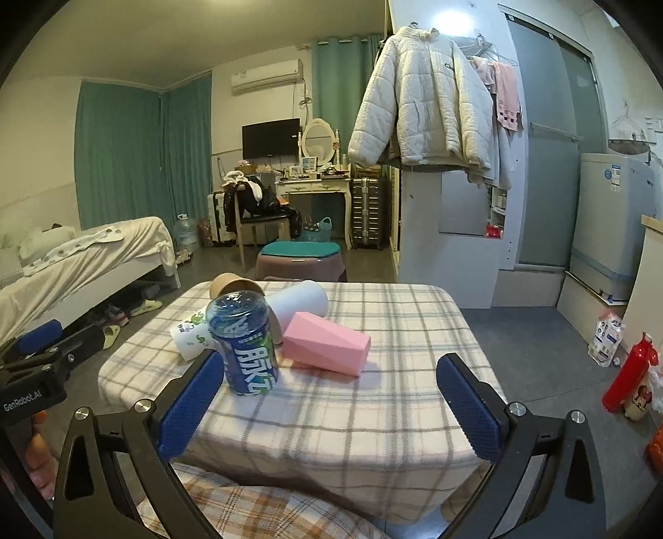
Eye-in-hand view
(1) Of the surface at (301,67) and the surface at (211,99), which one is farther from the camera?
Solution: the surface at (211,99)
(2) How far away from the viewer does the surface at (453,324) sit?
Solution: 0.39 m
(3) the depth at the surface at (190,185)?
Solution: 3.07 m
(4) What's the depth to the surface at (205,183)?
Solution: 3.03 m
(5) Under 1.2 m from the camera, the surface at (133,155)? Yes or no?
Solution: no
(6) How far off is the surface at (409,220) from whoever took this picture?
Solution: 1.24 m
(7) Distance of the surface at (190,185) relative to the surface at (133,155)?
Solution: 1.02 m
